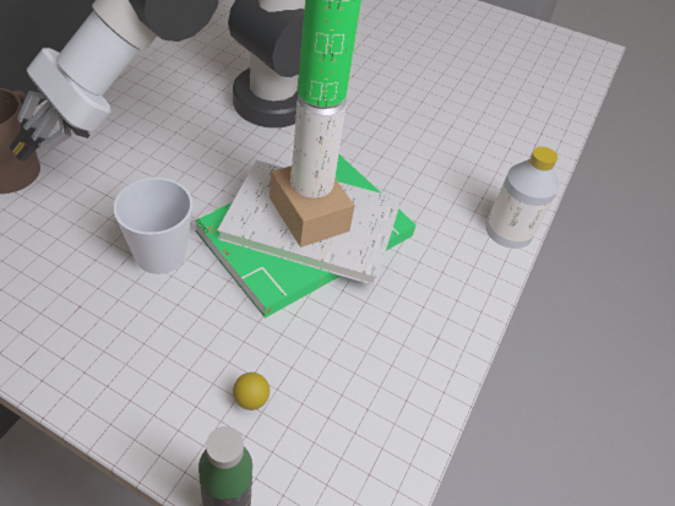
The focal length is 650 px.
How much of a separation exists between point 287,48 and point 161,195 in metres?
0.28

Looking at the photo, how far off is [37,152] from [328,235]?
1.489ft

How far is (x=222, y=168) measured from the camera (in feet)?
3.04

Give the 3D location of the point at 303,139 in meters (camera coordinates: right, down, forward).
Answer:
(-0.038, -0.126, 0.714)

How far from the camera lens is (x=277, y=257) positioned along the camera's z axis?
2.635 ft

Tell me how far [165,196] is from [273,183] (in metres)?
0.14

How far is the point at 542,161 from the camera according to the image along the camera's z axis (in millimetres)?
797

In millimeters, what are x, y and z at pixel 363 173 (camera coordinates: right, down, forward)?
(37, -117, 953)

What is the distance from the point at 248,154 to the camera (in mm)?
951

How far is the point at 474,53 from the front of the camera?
1189 millimetres

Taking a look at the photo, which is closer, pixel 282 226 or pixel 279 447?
pixel 279 447

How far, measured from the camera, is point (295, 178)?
0.77 m

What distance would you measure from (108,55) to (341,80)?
268 millimetres

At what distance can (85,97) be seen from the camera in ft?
2.31

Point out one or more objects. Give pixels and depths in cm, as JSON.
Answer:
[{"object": "bottle", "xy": [523, 200], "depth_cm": 82.5}, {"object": "can", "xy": [328, 33], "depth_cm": 61.0}, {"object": "box", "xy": [310, 212], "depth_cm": 76.7}]

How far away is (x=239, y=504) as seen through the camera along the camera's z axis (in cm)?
56.7

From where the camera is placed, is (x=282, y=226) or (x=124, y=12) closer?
(x=124, y=12)
